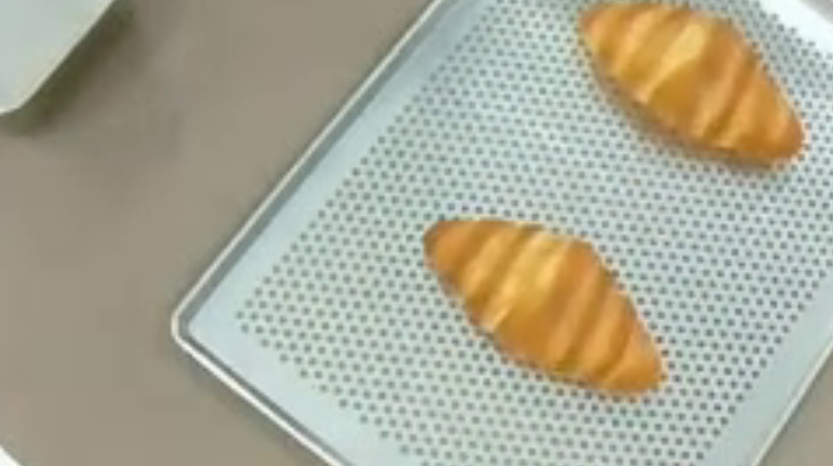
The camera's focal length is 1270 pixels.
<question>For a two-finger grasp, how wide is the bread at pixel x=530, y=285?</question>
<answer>71 millimetres.</answer>
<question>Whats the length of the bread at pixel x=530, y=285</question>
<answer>128 millimetres.</answer>
